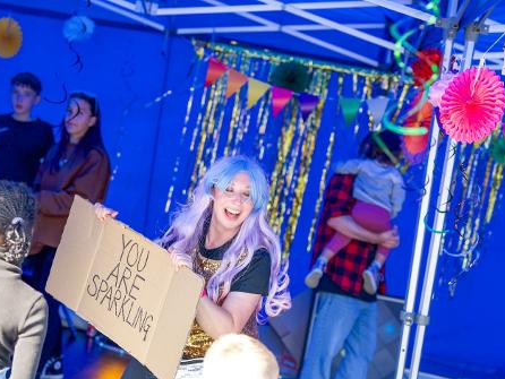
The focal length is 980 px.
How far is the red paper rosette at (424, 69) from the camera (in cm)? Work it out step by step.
Endpoints: (420, 50), (420, 86)
Actual size: about 18.8 cm
Apparent size = 86 - 50 = 36 px
Depth = focal length * actual size / apparent size = 980 * 18.8 / 36 = 511.8 cm
